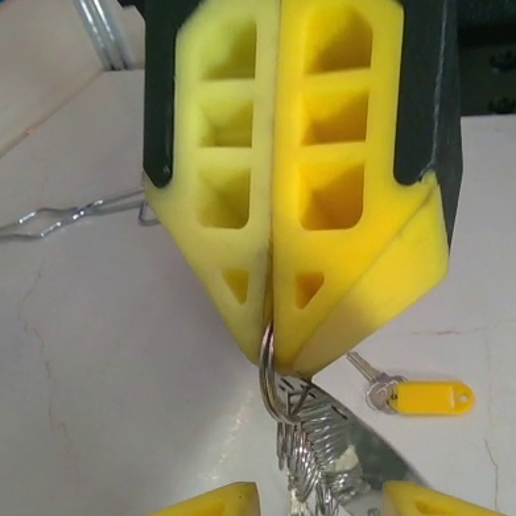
Would the gripper's fingertips pass the yellow-headed key at x=422, y=397 on a forward move of 3 inches?
A) No B) Yes
Answer: A
Hey, can you tell whether the yellow-headed key at x=422, y=397 is left or right of the gripper in this picture?
A) left B) right
Answer: B
